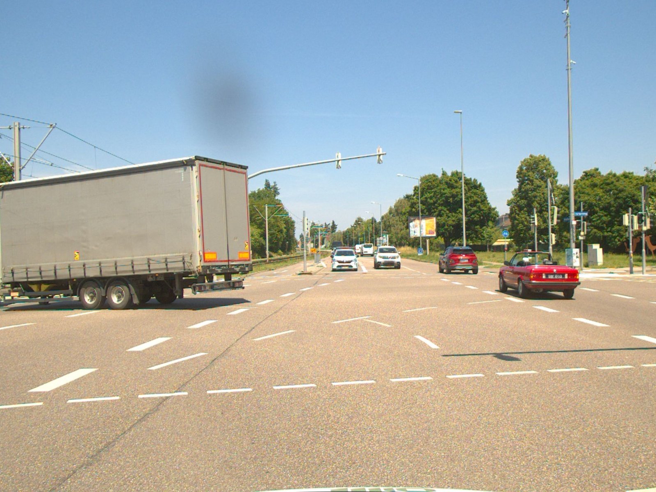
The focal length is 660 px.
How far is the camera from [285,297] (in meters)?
21.6

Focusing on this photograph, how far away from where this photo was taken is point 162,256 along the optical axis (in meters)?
17.9

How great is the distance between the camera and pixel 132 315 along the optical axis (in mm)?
16716

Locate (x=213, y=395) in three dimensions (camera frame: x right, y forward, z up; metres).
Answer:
(-1.20, 7.02, -1.50)

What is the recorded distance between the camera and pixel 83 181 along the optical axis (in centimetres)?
1915

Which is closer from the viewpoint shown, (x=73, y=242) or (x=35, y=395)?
(x=35, y=395)

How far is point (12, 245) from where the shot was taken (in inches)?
787

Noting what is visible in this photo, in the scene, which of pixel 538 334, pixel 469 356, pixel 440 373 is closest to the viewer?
pixel 440 373

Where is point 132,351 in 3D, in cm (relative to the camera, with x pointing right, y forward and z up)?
(-302, 1035, -155)

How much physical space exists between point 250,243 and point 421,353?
995cm

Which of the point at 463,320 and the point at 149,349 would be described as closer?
the point at 149,349

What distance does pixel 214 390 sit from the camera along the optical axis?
23.9ft

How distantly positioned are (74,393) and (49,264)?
1356 cm

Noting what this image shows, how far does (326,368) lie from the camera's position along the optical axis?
847cm

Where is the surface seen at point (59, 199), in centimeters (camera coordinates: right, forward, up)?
(-776, 1937, 128)

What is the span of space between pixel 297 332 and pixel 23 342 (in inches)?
187

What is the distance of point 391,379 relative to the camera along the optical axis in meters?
7.69

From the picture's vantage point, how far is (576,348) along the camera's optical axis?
9.86 metres

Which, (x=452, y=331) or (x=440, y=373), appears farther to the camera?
(x=452, y=331)

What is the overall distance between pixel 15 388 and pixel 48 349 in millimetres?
3198

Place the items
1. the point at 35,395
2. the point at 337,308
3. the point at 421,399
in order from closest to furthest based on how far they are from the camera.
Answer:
the point at 421,399 < the point at 35,395 < the point at 337,308

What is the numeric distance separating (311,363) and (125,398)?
2.56m

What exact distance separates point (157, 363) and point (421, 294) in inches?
539
